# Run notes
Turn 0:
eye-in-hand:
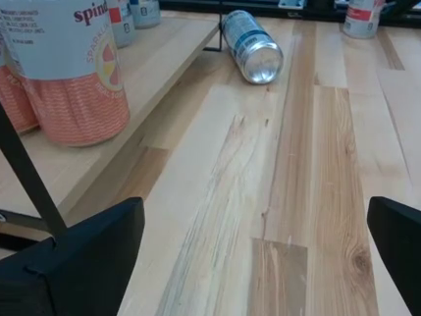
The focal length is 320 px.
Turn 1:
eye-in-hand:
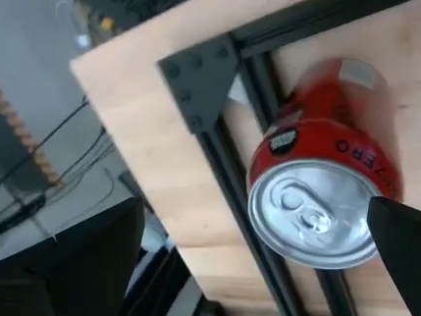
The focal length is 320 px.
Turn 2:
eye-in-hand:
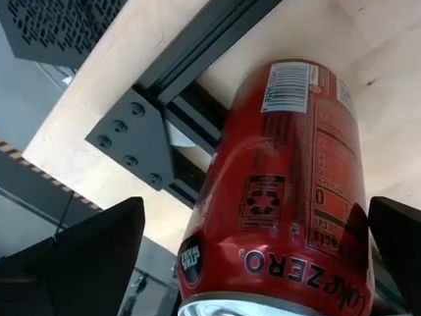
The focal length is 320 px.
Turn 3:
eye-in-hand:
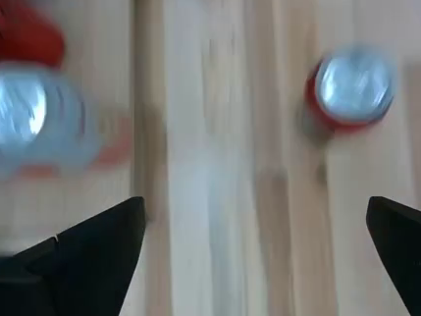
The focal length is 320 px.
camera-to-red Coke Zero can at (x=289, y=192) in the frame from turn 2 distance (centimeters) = 9.6
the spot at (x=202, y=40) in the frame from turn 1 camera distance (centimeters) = 29.0
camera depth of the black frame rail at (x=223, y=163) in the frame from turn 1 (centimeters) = 32.1
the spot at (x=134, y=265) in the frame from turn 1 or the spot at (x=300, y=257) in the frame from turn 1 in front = spot at (x=134, y=265) in the frame from turn 1
